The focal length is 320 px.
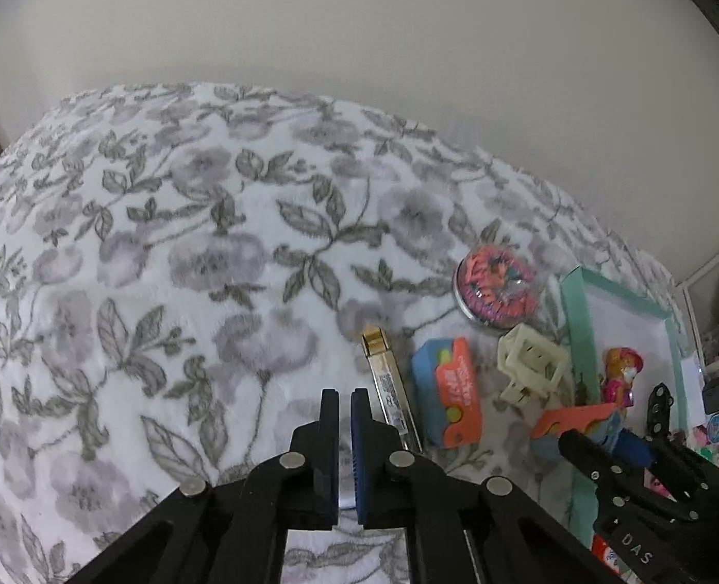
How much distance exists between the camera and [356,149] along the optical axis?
1.029 feet

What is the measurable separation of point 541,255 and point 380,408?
234 mm

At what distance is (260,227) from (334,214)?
0.06 meters

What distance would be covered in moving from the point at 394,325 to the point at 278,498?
16.6 centimetres

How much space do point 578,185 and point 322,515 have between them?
0.51 m

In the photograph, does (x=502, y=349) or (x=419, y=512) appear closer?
(x=419, y=512)

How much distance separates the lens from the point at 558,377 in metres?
0.20

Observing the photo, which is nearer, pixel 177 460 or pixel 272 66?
pixel 177 460

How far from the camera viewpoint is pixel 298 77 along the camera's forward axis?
0.36 m

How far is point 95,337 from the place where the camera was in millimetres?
166

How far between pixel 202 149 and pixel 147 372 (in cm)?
23.3

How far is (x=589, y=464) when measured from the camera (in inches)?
4.89

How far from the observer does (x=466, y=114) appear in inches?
13.99

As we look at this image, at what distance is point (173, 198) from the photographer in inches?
9.43

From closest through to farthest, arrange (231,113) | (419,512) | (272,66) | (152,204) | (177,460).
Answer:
(419,512), (177,460), (152,204), (231,113), (272,66)

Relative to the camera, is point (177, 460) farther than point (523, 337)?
No

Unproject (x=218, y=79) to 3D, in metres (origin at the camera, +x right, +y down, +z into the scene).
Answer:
(-0.203, -0.326, 0.364)

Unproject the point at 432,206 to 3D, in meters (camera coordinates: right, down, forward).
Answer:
(0.067, -0.078, 0.276)

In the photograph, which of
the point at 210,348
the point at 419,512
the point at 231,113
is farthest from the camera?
the point at 231,113

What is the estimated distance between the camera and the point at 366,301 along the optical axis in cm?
22.5

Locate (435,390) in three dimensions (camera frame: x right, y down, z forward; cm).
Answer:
(4.7, 5.9, 18.3)

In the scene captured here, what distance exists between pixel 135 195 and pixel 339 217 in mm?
196

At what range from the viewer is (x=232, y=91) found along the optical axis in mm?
350
